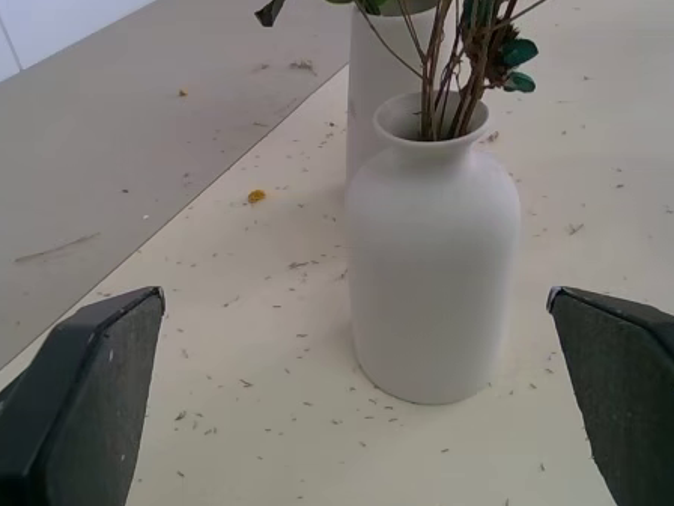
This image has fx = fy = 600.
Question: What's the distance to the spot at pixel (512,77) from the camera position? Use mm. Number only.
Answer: 239

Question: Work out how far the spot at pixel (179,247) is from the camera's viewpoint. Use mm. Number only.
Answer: 405

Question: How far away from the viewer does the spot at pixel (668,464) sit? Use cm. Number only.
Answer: 7.5

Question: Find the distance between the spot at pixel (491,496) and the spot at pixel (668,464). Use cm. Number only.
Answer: 20.0

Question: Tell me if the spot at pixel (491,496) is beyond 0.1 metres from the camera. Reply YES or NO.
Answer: YES

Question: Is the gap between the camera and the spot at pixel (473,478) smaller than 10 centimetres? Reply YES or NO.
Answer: NO

